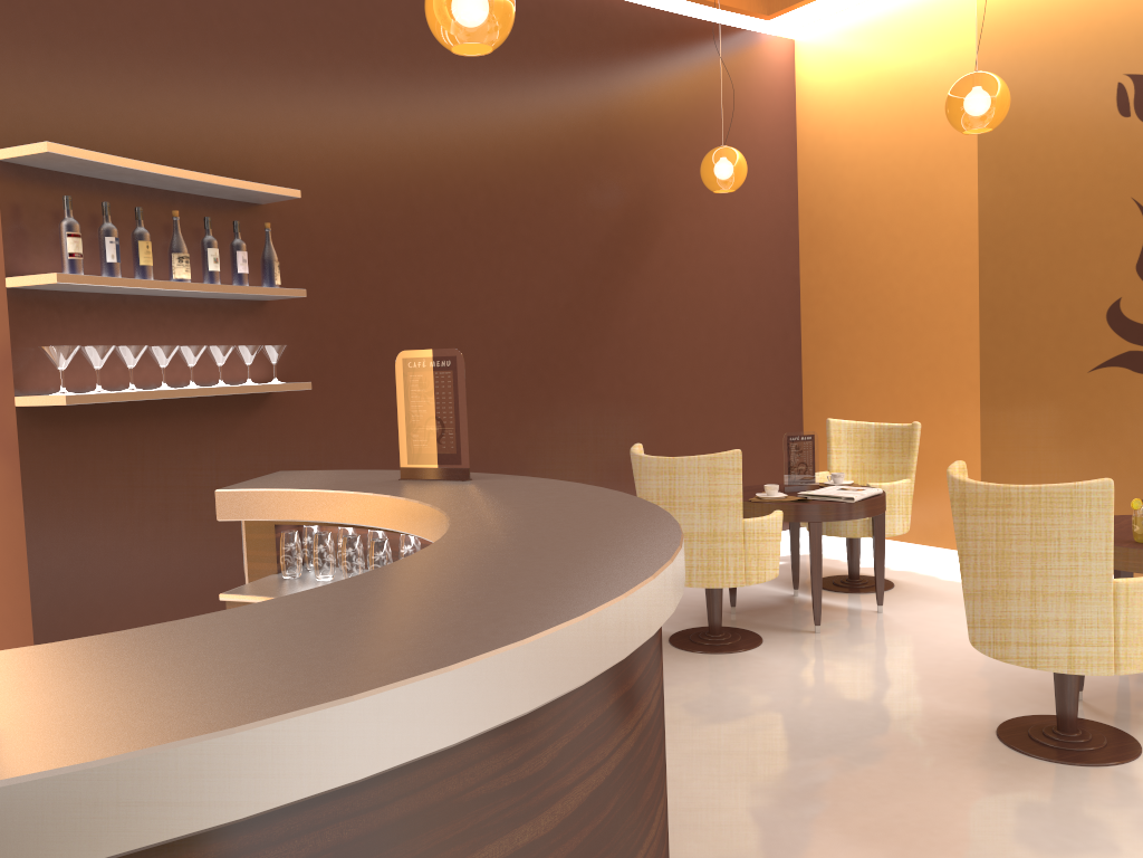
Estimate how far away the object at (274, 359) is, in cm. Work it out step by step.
Opposite edges: (274, 345), (274, 383)
True size: about 17.7 cm
Size in the image = 383 - 345 = 38 px
Focal length: about 990 px
Distance from the camera = focal length * true size / size in the image = 990 * 17.7 / 38 = 461.1 cm
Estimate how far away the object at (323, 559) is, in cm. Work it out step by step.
Opposite edges: (324, 531), (324, 581)
True size: about 15.2 cm
Size in the image = 581 - 531 = 50 px
Distance from the camera = focal length * true size / size in the image = 990 * 15.2 / 50 = 301.0 cm
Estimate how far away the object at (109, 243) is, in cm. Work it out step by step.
Opposite edges: (106, 201), (111, 276)
True size: about 28.6 cm
Size in the image = sqrt((111 - 106)^2 + (276 - 201)^2) = 75 px
Distance from the camera = focal length * true size / size in the image = 990 * 28.6 / 75 = 377.5 cm
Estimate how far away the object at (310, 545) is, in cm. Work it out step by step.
Opposite edges: (312, 524), (306, 570)
True size: about 14.8 cm
Size in the image = sqrt((312 - 306)^2 + (570 - 524)^2) = 46 px
Distance from the camera = focal length * true size / size in the image = 990 * 14.8 / 46 = 318.5 cm
